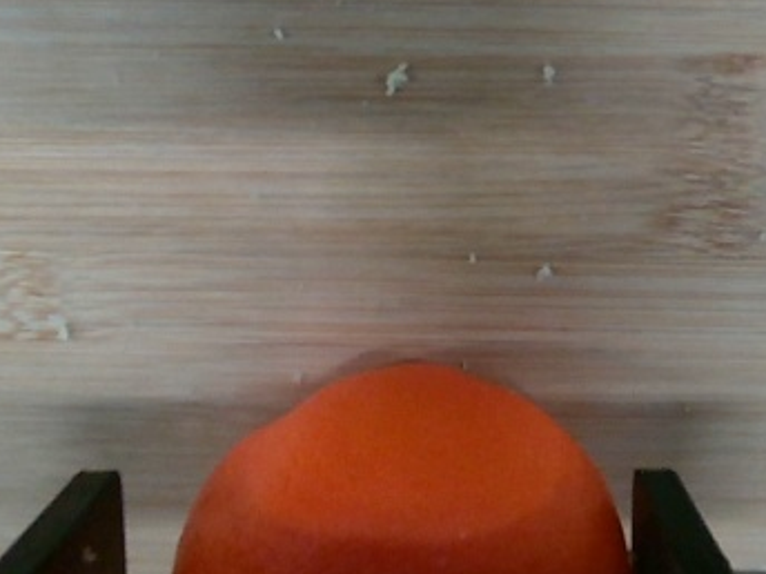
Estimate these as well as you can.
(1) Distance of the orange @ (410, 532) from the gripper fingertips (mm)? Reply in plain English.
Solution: Measured from the fingertips, the orange @ (410, 532) is 44 millimetres away.
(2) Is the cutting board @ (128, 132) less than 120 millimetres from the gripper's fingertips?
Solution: yes
